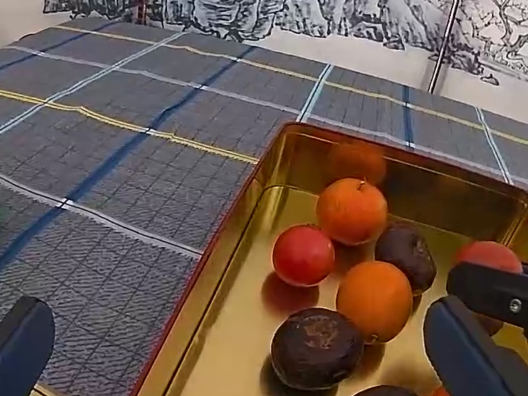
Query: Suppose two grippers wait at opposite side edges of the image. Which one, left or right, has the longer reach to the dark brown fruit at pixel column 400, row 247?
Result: left
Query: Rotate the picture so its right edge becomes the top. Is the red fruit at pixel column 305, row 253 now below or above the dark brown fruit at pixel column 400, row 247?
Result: below
